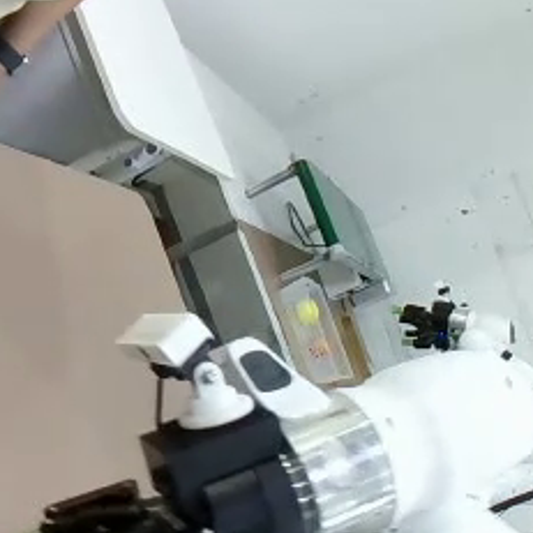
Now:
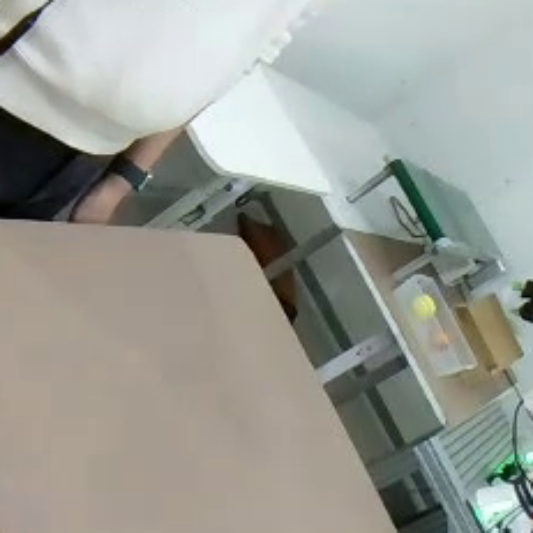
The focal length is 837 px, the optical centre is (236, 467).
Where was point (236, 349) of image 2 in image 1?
[121, 302]
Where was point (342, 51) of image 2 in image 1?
[261, 53]
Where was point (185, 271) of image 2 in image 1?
[80, 213]
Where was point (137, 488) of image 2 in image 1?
[1, 419]
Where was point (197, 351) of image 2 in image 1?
[81, 294]
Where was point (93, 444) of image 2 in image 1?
out of view
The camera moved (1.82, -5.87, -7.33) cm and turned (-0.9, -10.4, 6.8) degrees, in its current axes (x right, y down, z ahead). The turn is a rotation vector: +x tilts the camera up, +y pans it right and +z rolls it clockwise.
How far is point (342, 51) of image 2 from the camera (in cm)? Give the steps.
Match in image 1: (261, 53)
Lens distortion: too large to triangulate
Depth by eye ≈ 280.5 cm
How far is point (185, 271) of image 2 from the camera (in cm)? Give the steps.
Match in image 1: (80, 213)
Lens distortion: too large to triangulate
Depth by eye ≈ 109.5 cm
